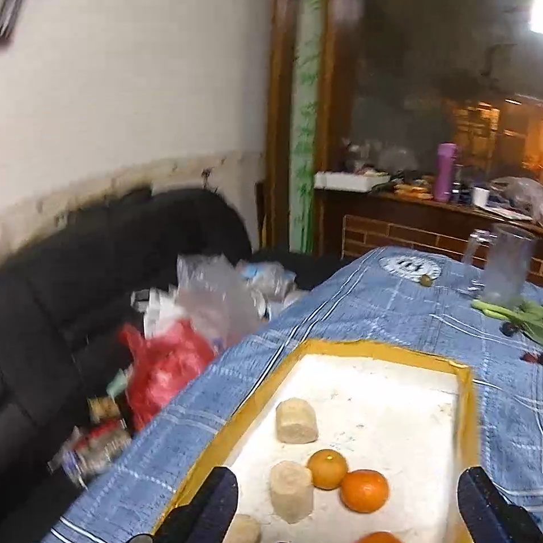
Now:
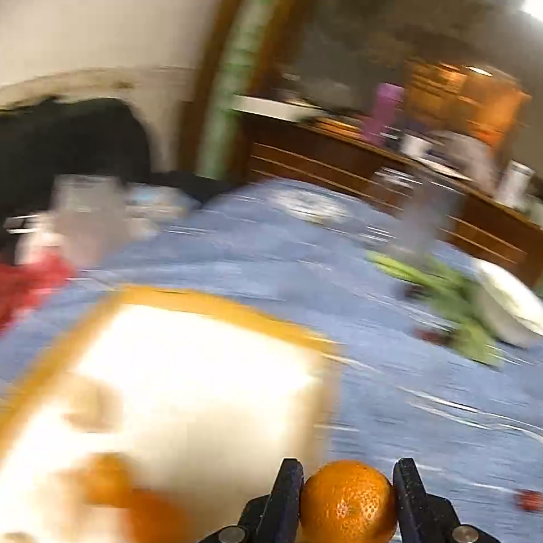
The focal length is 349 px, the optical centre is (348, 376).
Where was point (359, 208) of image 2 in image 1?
[450, 264]
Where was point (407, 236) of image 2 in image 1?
[495, 282]
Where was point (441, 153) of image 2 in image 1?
[505, 199]
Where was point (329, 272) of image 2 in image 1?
[445, 320]
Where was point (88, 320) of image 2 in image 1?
[281, 364]
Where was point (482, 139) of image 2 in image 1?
[534, 173]
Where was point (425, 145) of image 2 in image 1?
[489, 194]
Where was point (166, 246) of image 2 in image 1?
[314, 310]
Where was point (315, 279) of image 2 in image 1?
[437, 327]
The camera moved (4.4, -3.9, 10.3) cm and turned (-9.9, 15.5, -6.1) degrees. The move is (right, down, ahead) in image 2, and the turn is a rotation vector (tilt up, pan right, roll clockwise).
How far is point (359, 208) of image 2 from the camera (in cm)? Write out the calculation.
Same point in image 1: (450, 264)
Lens distortion: too large to triangulate
Estimated depth ≈ 60.4 cm
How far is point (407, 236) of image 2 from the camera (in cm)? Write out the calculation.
Same point in image 1: (495, 282)
Lens distortion: too large to triangulate
Estimated depth ≈ 45.8 cm
